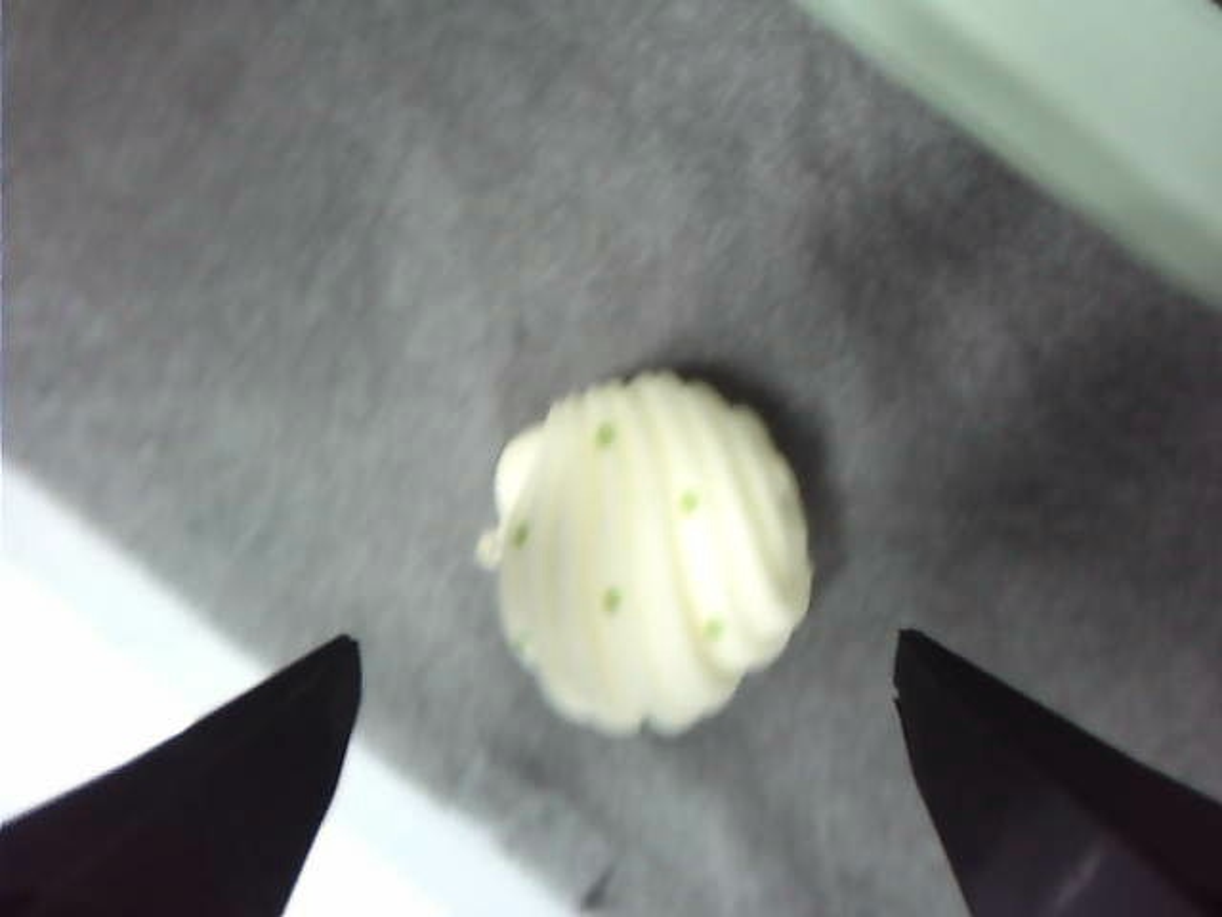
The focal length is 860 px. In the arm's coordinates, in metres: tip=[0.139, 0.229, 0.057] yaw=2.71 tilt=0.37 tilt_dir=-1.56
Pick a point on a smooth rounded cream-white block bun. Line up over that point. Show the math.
Smooth rounded cream-white block bun: at (646, 543)
Where the gripper would land: (644, 641)
Gap right in the image ~ 0.000 m
Gap up in the image ~ 0.015 m
Image right, in the arm's axes = (cos(yaw), sin(yaw)) = (cos(2.71), sin(2.71)) = (-0.908, 0.418)
Image up, in the arm's axes = (-sin(yaw), cos(yaw)) = (-0.418, -0.908)
Move = gap right * image right + gap up * image up = 0.000 * (-0.908, 0.418) + 0.015 * (-0.418, -0.908) = (-0.006, -0.014) m
Target = tip + move = (0.139, 0.229) + (-0.006, -0.014) = (0.133, 0.215) m
Length of the move = sqrt((-0.006)**2 + (-0.014)**2) = 0.015 m
Lined up to begin with (within 0.02 m)? 0.015 < 0.02, so yes
